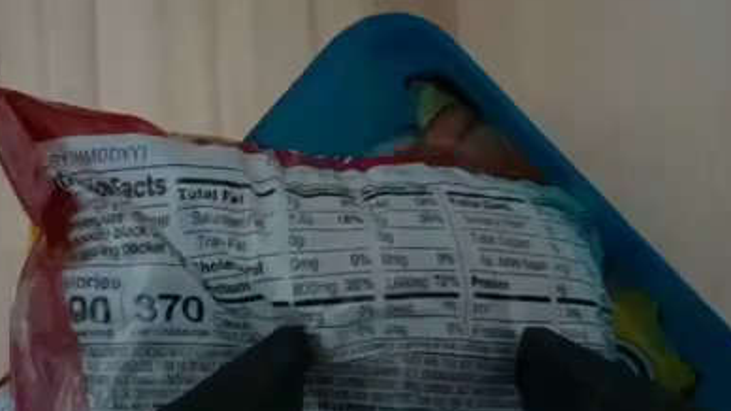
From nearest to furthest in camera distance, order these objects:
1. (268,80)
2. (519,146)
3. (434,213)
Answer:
(434,213)
(519,146)
(268,80)

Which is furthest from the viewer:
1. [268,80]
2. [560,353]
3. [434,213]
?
[268,80]

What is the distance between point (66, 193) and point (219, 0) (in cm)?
13.1

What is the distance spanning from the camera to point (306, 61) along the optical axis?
0.682ft

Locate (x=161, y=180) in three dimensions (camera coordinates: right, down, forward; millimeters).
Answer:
(-36, -4, 109)

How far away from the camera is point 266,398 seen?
0.251 feet

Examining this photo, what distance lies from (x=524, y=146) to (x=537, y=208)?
0.02 metres

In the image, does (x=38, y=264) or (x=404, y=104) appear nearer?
(x=38, y=264)

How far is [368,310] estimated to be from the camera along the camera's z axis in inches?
4.11

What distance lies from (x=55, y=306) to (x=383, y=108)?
0.09 m

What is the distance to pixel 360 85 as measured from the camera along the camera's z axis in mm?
152

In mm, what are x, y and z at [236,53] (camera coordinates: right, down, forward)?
(-45, -52, 217)

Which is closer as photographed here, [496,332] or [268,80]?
[496,332]

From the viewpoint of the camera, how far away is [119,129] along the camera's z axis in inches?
4.42

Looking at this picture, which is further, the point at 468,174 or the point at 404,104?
the point at 404,104

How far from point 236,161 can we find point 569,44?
0.371 feet

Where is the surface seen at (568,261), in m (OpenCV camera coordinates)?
(0.039, 0.011, 0.116)

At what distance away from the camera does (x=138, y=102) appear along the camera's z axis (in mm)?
229

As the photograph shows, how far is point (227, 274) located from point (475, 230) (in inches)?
1.81

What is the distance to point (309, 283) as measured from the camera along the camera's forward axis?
0.10m

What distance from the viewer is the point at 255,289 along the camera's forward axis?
0.11m

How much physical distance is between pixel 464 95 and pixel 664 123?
66 mm

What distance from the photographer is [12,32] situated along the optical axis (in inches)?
9.91
